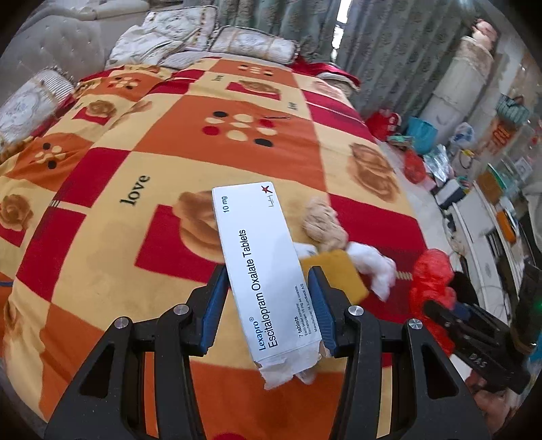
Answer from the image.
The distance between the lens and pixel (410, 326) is 6 cm.
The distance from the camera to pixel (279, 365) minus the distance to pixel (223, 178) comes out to -20 cm.
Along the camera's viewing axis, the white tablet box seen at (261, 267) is 11 cm out.
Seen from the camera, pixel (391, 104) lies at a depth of 174 cm.
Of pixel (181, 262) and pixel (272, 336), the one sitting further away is pixel (181, 262).
